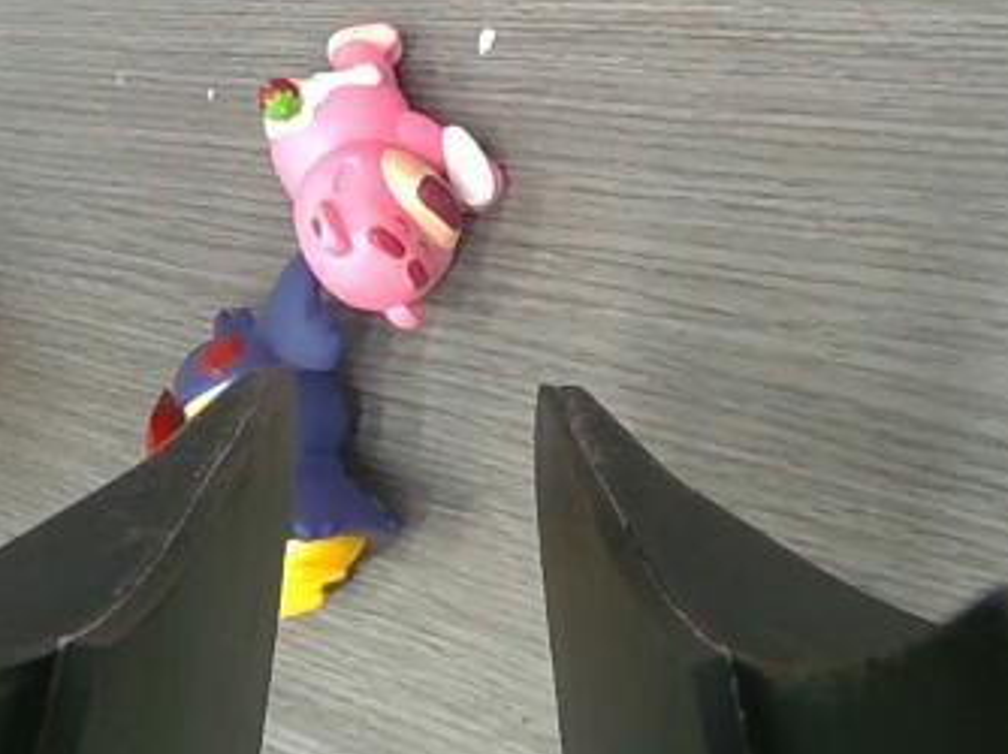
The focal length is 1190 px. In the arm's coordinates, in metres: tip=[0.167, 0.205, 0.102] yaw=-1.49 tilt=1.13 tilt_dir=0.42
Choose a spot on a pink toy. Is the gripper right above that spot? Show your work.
Pink toy: at (381, 179)
Where the gripper would land: (686, 427)
Gap right in the image ~ -0.048 m
Gap up in the image ~ 0.048 m
Image right, in the arm's axes = (cos(yaw), sin(yaw)) = (cos(-1.49), sin(-1.49)) = (0.081, -0.997)
Image up, in the arm's axes = (-sin(yaw), cos(yaw)) = (0.997, 0.081)
Move = gap right * image right + gap up * image up = -0.048 * (0.081, -0.997) + 0.048 * (0.997, 0.081) = (0.044, 0.052) m
Target = tip + move = (0.167, 0.205) + (0.044, 0.052) = (0.211, 0.257) m
Distance to move = sqrt(0.044**2 + 0.052**2) = 0.068 m
Lined up (within 0.02 m)? 0.068 >= 0.02, so no
